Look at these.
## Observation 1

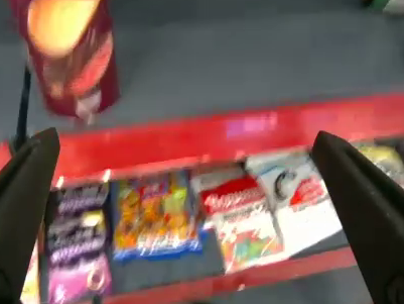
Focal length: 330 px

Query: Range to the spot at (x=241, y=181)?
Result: 27.0 in
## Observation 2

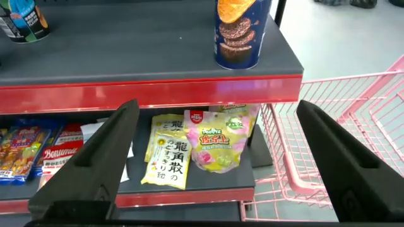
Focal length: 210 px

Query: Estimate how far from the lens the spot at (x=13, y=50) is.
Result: 14.5 in
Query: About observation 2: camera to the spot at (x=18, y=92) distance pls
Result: 11.9 in
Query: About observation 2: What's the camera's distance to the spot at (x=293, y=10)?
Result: 100.5 in
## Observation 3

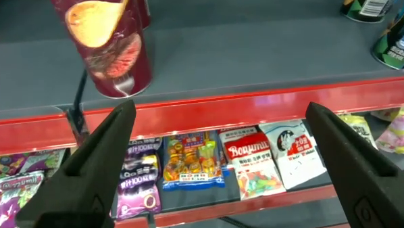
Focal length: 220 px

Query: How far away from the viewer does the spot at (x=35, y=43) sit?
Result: 12.2 in
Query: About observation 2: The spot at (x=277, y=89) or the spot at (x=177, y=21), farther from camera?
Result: The spot at (x=177, y=21)
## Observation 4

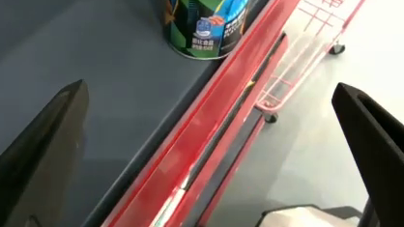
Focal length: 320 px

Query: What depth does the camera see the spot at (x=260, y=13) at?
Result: 11.5 in
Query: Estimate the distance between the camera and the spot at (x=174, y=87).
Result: 9.7 in
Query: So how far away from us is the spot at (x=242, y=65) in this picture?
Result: 11.1 in
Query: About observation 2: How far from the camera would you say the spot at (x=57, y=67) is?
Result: 12.7 in
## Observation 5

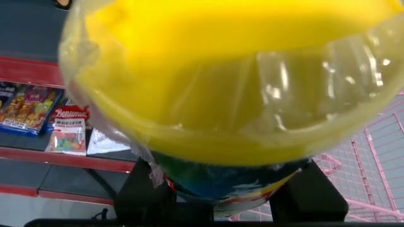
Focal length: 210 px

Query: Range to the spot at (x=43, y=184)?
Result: 40.4 in
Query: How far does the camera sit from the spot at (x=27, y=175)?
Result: 41.1 in
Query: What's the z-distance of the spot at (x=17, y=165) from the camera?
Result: 41.9 in
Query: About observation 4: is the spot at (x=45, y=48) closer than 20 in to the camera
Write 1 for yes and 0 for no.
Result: 1
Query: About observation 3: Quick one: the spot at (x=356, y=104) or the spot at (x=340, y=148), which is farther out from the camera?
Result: The spot at (x=356, y=104)
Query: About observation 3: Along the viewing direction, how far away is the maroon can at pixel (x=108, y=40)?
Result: 7.5 in
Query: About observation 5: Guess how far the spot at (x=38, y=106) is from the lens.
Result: 28.9 in
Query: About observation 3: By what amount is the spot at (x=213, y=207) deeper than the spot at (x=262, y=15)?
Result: 8.1 in
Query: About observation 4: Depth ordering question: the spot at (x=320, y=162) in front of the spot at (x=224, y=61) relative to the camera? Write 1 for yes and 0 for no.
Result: 0
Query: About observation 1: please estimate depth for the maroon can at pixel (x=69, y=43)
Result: 8.1 in
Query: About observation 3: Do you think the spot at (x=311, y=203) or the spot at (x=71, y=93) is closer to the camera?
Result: The spot at (x=71, y=93)
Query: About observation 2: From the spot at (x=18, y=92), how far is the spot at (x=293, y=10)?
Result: 114.5 in
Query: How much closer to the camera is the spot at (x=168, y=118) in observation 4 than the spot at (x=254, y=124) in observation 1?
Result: 1.8 in
